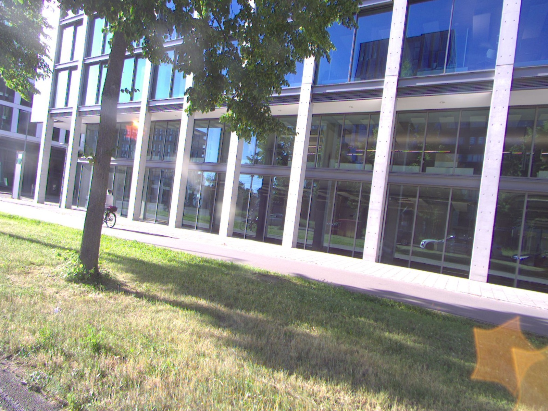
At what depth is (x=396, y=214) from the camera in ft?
54.7

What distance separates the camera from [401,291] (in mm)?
8617

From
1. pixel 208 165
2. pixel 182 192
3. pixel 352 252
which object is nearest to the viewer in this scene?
pixel 352 252

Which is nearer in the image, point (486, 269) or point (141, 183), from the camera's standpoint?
point (486, 269)

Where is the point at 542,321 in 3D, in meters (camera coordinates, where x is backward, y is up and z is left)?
(-7.26, -2.36, -5.69)

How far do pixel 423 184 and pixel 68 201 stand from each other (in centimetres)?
2428

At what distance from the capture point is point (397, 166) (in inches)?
659

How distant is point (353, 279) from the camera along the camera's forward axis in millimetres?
9305

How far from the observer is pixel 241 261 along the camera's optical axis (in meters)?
10.3

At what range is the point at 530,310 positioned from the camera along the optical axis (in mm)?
8241

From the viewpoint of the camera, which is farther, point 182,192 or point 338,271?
point 182,192

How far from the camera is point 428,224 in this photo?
14.5m

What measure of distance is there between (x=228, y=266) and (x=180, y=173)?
11.7 m

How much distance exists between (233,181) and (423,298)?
37.3 feet

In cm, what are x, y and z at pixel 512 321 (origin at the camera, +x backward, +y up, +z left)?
(-698, -228, -487)

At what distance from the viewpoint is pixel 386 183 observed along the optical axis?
13.8 metres

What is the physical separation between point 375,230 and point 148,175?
19069mm

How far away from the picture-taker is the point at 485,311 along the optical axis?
7.59 metres

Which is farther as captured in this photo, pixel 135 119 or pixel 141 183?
pixel 135 119

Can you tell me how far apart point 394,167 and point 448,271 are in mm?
5240

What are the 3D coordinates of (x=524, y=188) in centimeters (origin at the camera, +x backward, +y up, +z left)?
(-1286, 62, -933)

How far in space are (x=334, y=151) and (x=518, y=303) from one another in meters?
11.7

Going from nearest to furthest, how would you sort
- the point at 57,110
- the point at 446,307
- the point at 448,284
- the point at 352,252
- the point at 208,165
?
1. the point at 446,307
2. the point at 448,284
3. the point at 352,252
4. the point at 208,165
5. the point at 57,110
